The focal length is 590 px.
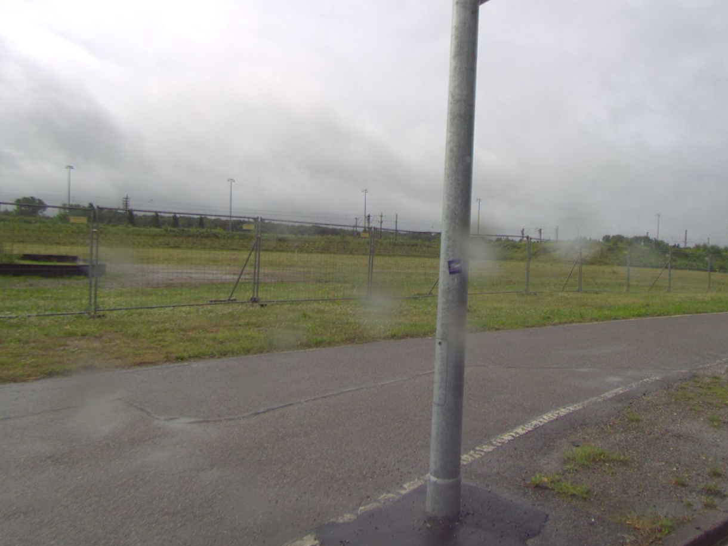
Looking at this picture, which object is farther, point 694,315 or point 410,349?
point 694,315

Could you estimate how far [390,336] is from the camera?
29.4ft

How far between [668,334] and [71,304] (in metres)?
12.1

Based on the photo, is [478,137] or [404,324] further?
[404,324]

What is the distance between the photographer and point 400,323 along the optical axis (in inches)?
402

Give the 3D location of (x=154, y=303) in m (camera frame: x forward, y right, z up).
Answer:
(13.33, -4.59, -0.65)

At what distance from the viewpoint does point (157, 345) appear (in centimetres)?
768

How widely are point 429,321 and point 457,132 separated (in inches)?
290

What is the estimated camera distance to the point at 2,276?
923 inches

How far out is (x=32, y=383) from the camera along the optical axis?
5.57 m

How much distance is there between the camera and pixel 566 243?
21474 millimetres

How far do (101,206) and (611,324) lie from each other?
33.4ft

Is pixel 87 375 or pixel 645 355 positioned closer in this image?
pixel 87 375

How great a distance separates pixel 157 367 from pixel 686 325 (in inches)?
446

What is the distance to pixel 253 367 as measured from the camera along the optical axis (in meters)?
6.56

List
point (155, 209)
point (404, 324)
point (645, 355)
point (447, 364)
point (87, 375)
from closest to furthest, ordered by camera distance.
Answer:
point (87, 375), point (447, 364), point (645, 355), point (404, 324), point (155, 209)

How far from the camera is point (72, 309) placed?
464 inches

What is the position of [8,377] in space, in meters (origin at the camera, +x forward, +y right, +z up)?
(5.83, -3.39, -0.96)

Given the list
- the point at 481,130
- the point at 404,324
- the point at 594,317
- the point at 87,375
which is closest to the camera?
the point at 481,130

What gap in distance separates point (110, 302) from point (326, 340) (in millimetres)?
7348

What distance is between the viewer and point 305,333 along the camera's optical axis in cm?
869

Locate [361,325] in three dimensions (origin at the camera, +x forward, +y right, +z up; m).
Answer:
(9.77, -0.04, -0.84)

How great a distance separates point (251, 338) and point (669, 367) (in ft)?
18.8
